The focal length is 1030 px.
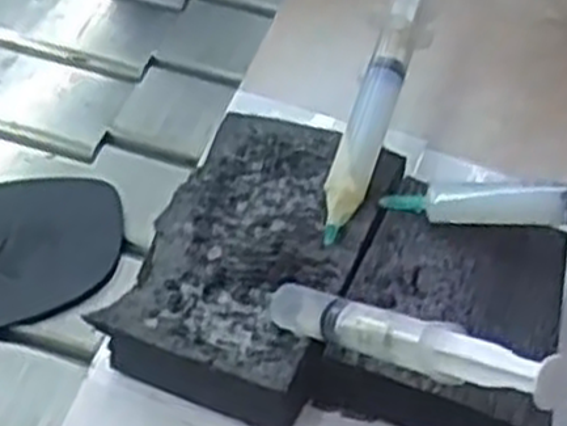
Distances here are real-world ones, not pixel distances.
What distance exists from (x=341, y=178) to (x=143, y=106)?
0.192 meters

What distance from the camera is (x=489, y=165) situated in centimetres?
48.7

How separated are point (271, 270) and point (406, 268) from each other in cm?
5.3

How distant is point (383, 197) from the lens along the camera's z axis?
425 mm

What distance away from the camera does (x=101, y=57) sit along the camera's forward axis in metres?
0.603

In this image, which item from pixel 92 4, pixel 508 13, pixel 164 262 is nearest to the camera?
pixel 164 262

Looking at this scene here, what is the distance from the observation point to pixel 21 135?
1.833 feet

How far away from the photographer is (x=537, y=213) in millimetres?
408

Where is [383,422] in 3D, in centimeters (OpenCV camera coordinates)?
(3.8, 8.1, 39.6)

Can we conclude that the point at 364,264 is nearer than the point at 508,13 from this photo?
Yes

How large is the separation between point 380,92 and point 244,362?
129mm

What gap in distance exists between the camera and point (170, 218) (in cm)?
41.6

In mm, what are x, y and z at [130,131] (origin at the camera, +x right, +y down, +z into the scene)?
(-83, -44, 561)

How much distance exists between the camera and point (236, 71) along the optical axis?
23.33 inches

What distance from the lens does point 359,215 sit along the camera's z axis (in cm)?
42.0

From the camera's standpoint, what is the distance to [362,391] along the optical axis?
0.389 meters

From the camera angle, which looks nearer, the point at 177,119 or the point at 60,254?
the point at 60,254

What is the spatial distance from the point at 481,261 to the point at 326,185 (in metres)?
0.069

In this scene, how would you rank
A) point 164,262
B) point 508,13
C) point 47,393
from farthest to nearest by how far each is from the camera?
1. point 508,13
2. point 47,393
3. point 164,262

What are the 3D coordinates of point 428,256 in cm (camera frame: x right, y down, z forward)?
(5.8, 1.7, 41.0)

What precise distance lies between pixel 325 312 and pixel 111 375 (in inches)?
3.78

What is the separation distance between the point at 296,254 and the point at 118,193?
0.513ft

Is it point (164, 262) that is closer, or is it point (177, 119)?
point (164, 262)
